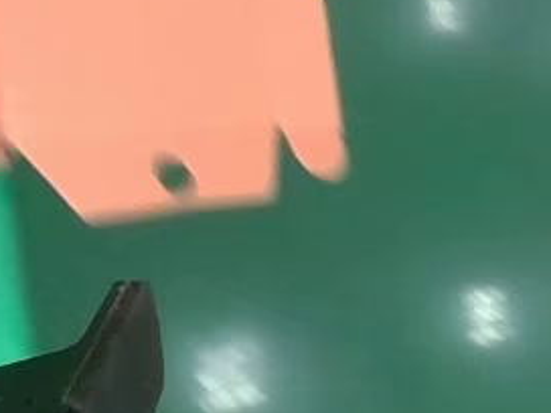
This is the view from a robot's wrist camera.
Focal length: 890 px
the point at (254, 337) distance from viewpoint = 634 mm
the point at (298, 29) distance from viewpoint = 688 mm
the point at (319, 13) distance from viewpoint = 702 mm
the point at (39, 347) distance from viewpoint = 531 mm
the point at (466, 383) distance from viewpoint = 788 mm
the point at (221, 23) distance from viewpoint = 640 mm
